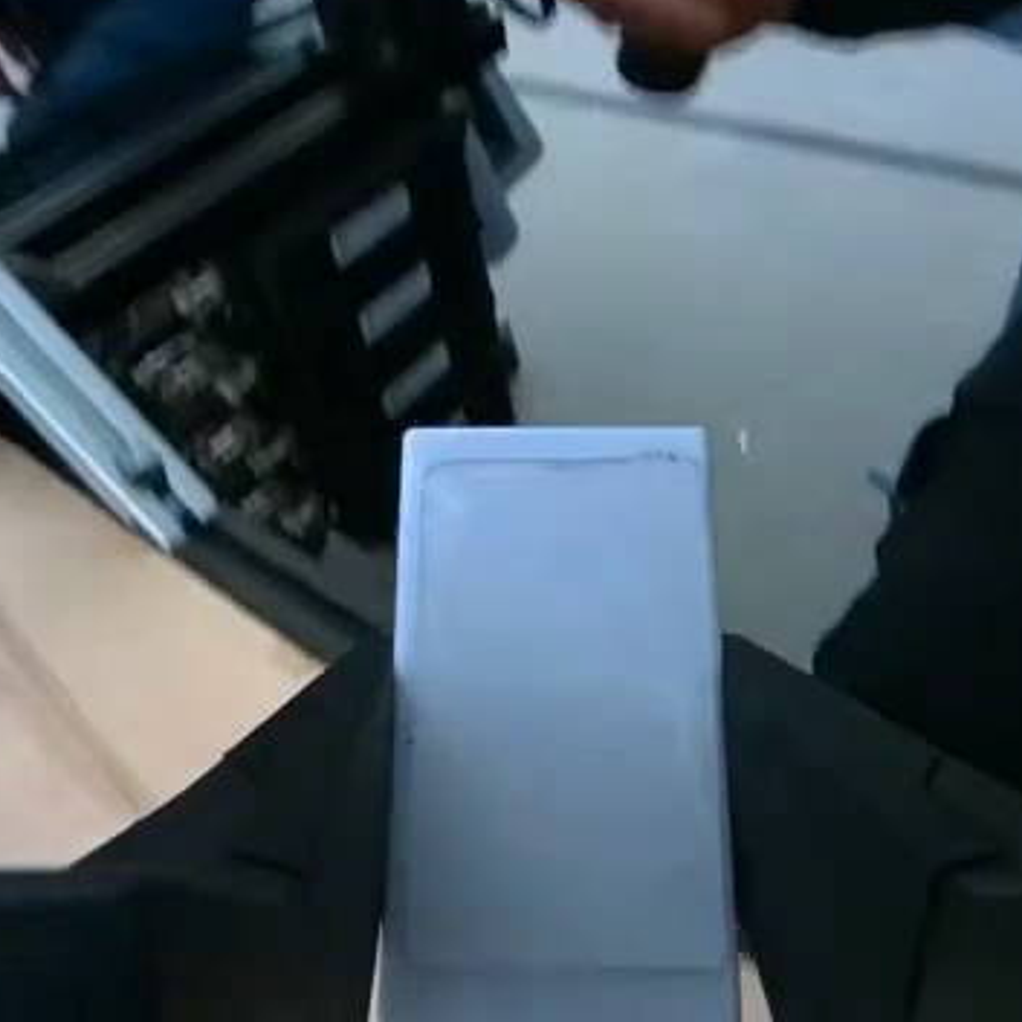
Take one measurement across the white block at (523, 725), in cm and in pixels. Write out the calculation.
Actual size ≈ 3.0 cm
Edge pixels: (398, 725), (719, 725)
Size in pixels = 719 − 398 = 321 px
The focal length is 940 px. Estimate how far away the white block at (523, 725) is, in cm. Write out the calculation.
Distance from the camera = focal length × actual size / size in pixels = 940 × 3.0 / 321 = 8.8 cm
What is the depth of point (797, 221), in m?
1.523
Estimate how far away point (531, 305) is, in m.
1.493
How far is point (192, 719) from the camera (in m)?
0.199
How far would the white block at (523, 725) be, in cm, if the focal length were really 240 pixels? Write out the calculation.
Distance from the camera = focal length × actual size / size in pixels = 240 × 3.0 / 321 = 2.2 cm
